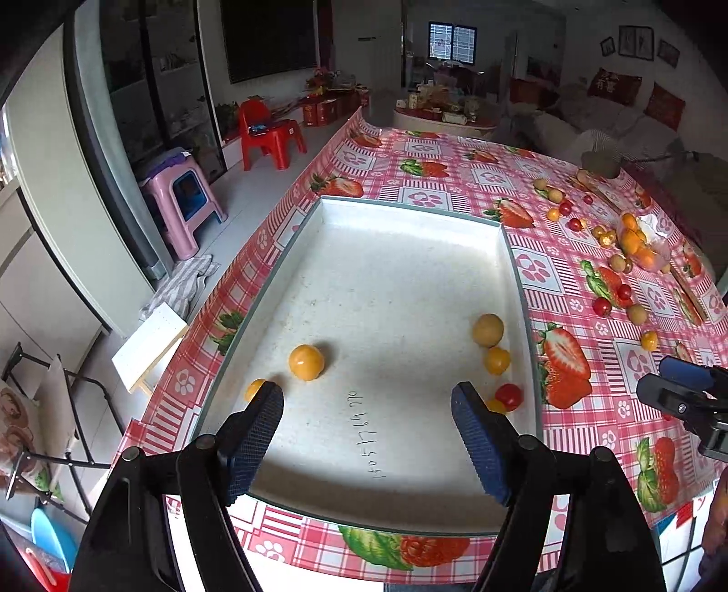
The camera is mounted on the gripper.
Input: please estimate depth for pixel (283,84)
Give it in centimetres. Round it. Don't use digits.
Output: two hundred seventeen centimetres
Input: What distance is there between pixel (248,381) and pixel (198,163) in centimetres? Round it. Don't use digits.
Output: one hundred ninety-three centimetres
Input: For the log: distance between pixel (445,178) and pixel (283,84) in centimetres? Round it. Don't use digits.
Output: two hundred ninety-nine centimetres
Input: What's the depth to pixel (445,178) in centimetres? Round it. Don't use digits.
Output: forty-two centimetres
Input: In three-dimensional space, how far apart are pixel (258,280) and pixel (604,301) in centimetres? Round it. Don't use digits.
Output: thirty-six centimetres
Input: I want to know how far pixel (248,381) is from the camera. Give it in centimetres. Round it. Don't use digits.
Output: nineteen centimetres
